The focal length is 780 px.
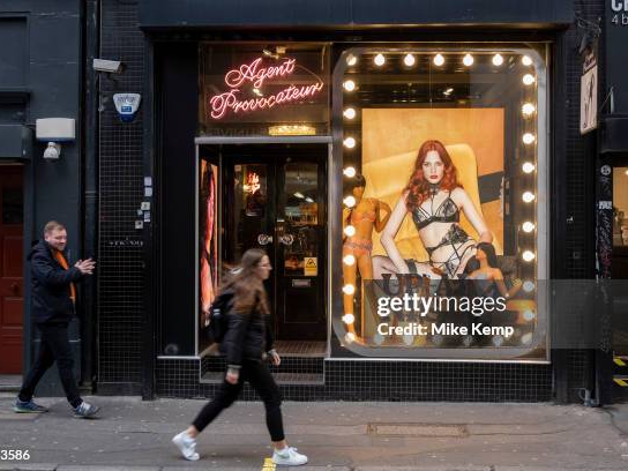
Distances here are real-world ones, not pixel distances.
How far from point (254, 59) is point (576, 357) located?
4.82 m

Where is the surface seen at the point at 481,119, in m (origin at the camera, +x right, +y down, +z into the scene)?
(1.89, -1.30, 8.80)

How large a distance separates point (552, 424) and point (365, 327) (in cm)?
224

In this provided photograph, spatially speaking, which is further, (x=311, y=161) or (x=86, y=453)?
(x=311, y=161)

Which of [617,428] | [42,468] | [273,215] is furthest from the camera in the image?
[273,215]

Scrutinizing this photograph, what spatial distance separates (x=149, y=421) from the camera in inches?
304

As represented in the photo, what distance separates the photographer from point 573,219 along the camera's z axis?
839 cm

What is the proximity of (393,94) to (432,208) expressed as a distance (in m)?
1.37

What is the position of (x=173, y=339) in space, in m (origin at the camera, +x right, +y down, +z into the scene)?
(-1.57, 1.17, 8.71)

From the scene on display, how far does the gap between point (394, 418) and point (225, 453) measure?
1.99 metres

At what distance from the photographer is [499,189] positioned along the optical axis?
8780 millimetres

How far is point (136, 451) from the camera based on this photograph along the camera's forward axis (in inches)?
266

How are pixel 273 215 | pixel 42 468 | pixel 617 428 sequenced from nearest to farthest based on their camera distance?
1. pixel 42 468
2. pixel 617 428
3. pixel 273 215

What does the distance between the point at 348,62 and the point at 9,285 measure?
482 cm

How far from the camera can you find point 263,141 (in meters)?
8.74

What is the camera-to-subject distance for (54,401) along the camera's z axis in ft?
28.0

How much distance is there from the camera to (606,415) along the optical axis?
801 centimetres

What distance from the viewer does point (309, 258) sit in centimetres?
1027

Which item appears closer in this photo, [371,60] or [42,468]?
[42,468]

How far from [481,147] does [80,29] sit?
4.68 metres

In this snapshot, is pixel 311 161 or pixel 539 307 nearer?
pixel 539 307

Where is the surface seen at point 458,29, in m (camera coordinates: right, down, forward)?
(1.54, -2.19, 8.33)

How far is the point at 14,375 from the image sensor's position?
30.6 ft
